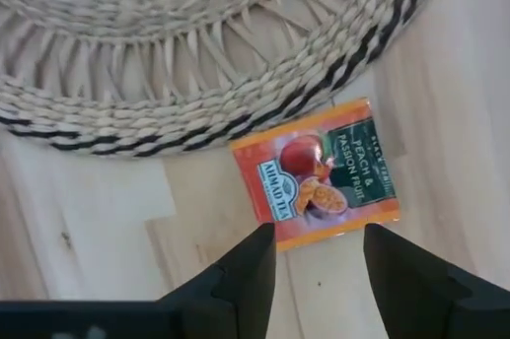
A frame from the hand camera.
| fingertip distance (the orange tea sachet seen at (x=312, y=163)) | 69 millimeters |
